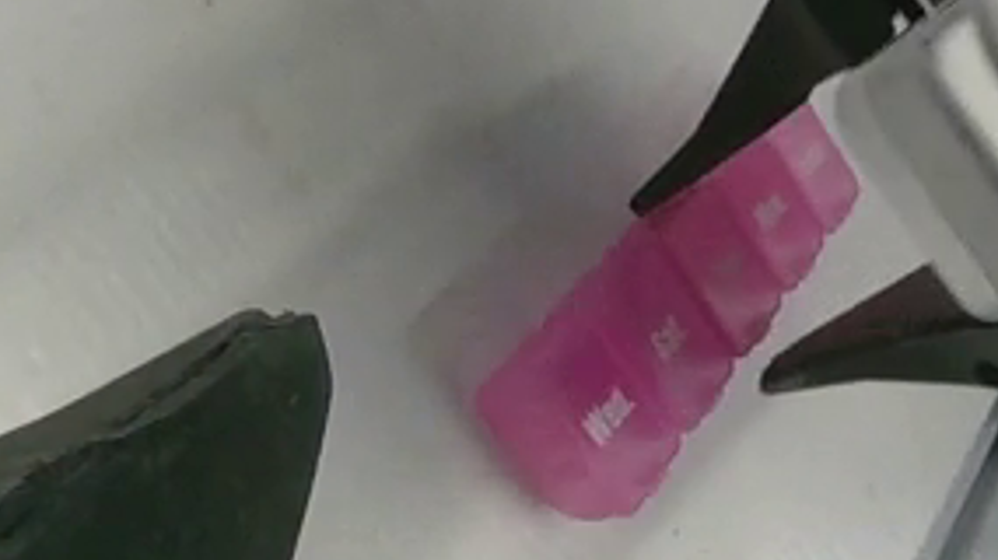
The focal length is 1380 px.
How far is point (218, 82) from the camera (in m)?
0.273
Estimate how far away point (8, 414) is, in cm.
22.4
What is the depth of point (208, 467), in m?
0.117
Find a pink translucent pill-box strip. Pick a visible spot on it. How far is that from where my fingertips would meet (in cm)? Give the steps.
Where the fingertips would meet: pixel (688, 341), depth ≈ 14.9 cm
Pink translucent pill-box strip: pixel (590, 407), depth ≈ 28.9 cm
Forward = object depth - fingertip depth = 28.9 - 14.9 = 14.0 cm
Right of the fingertips ≈ -2.1 cm
Down from the fingertips ≈ 3.1 cm
Total distance = √(forward² + right² + down²) = √(14.0² + (-2.1)² + 3.1²) = 14.5 cm
